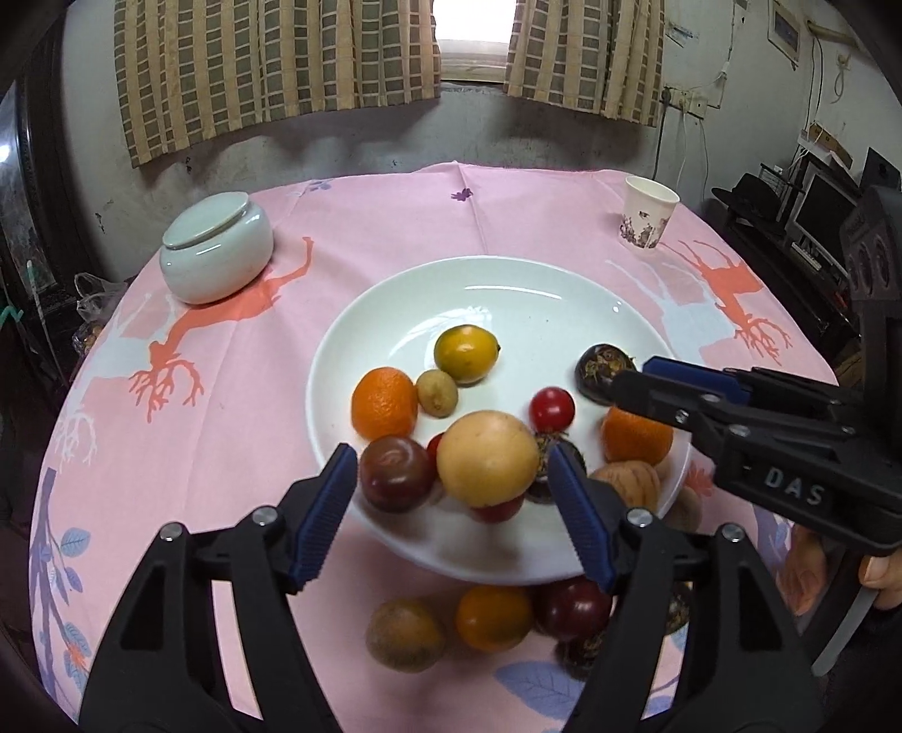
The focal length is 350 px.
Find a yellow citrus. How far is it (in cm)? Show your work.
Location: (465, 353)
Edges: (443, 332), (489, 371)
Apparent size = √((489 − 443)² + (371 − 332)²) = 60 px
Physical size ≈ 3.8 cm
Distance = focal length × physical size / apparent size = 350 × 3.8 / 60 = 22.2 cm
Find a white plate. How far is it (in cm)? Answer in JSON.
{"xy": [507, 294], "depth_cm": 29.2}
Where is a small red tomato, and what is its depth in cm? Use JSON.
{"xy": [552, 409], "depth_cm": 19.3}
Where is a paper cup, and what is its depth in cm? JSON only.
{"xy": [648, 218], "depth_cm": 33.4}
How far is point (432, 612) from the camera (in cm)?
13.5
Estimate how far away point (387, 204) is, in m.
0.413
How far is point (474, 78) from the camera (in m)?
0.696
